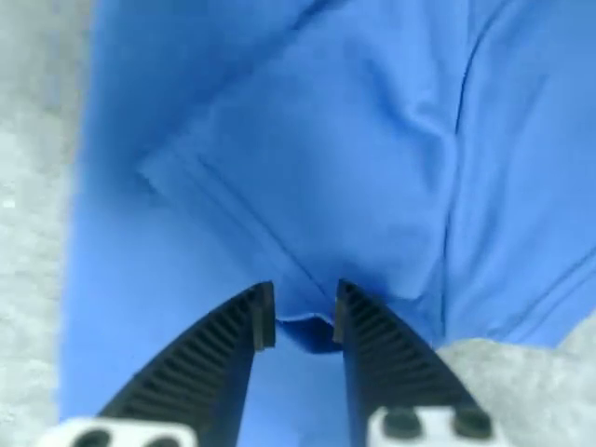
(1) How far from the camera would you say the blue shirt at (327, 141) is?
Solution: about 132 mm
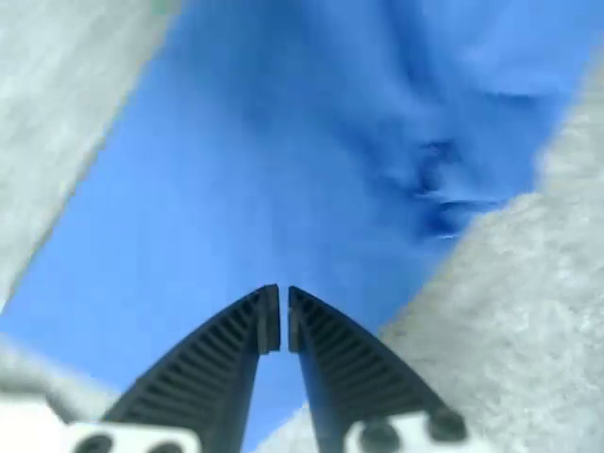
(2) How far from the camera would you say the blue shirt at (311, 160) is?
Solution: about 186 mm
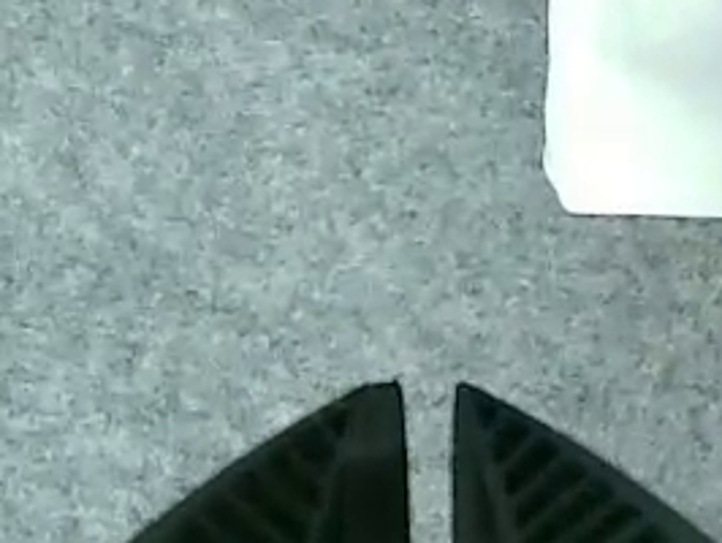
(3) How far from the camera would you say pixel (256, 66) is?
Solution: about 247 mm
